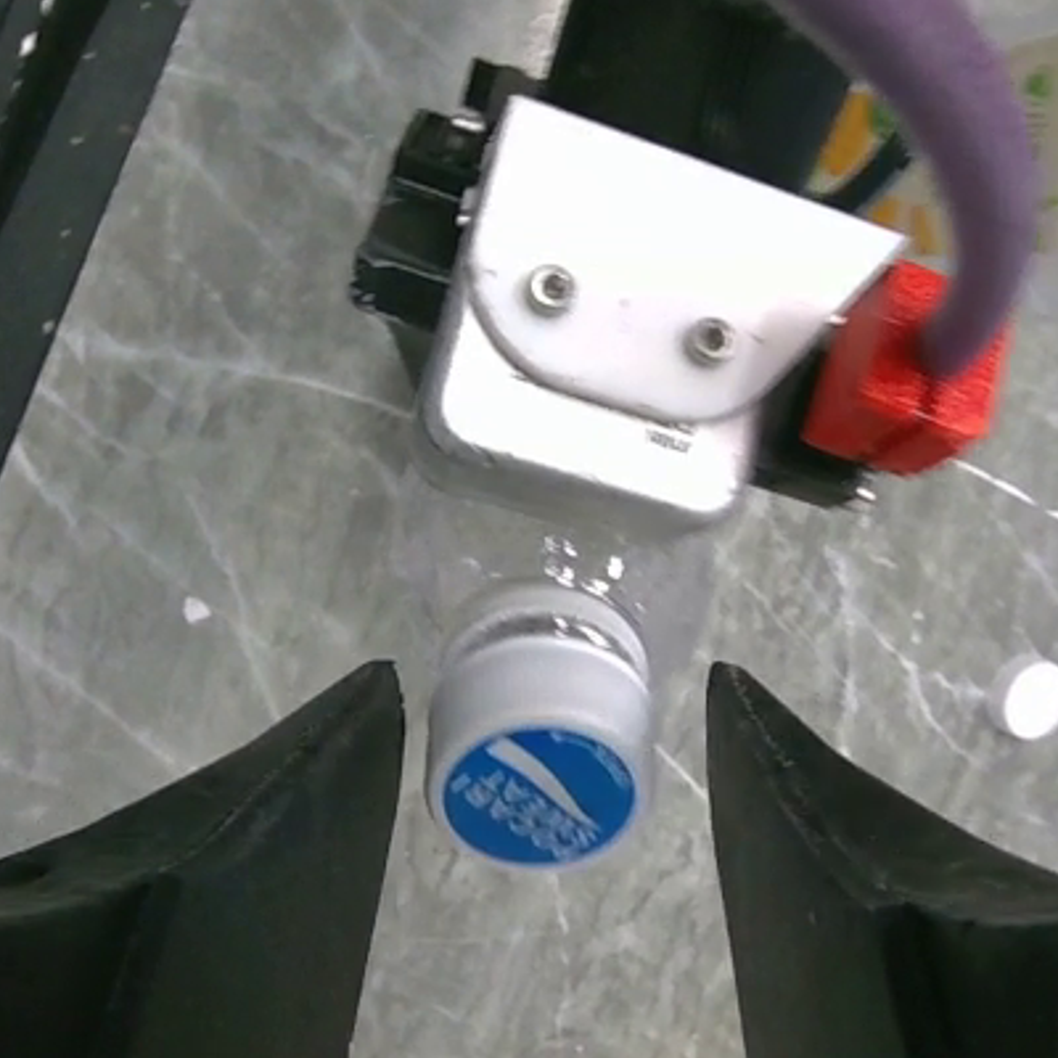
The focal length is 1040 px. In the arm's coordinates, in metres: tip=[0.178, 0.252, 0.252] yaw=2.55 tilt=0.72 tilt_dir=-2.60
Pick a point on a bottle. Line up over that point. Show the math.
Bottle: pixel (562, 620)
Where the gripper would land: (548, 688)
Error right in the image ≈ -0.002 m
Error up in the image ≈ 0.013 m
Image right, in the arm's axes = (cos(yaw), sin(yaw)) = (cos(2.55), sin(2.55)) = (-0.830, 0.558)
Image up, in the arm's axes = (-sin(yaw), cos(yaw)) = (-0.558, -0.830)
Move = error right × image right + error up × image up = -0.002 × (-0.830, 0.558) + 0.013 × (-0.558, -0.830) = (-0.006, -0.012) m
New position = tip + move = (0.178, 0.252) + (-0.006, -0.012) = (0.172, 0.240) m
Distance to move = √((-0.006)² + (-0.012)²) = 0.013 m
Lined up before the move (within 0.02 m)? 0.013 < 0.02, so yes
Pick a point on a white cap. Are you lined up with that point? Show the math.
White cap: pixel (1032, 686)
Where the gripper would land: (548, 688)
Error right in the image ≈ 0.310 m
Error up in the image ≈ -0.121 m
Image right, in the arm's axes = (cos(yaw), sin(yaw)) = (cos(2.55), sin(2.55)) = (-0.830, 0.558)
Image up, in the arm's axes = (-sin(yaw), cos(yaw)) = (-0.558, -0.830)
Move = error right × image right + error up × image up = 0.310 × (-0.830, 0.558) + (-0.121) × (-0.558, -0.830) = (-0.190, 0.273) m
New position = tip + move = (0.178, 0.252) + (-0.190, 0.273) = (-0.012, 0.525) m
Distance to move = √((-0.190)² + 0.273²) = 0.333 m
Lined up (within 0.02 m)? 0.333 ≥ 0.02, so no
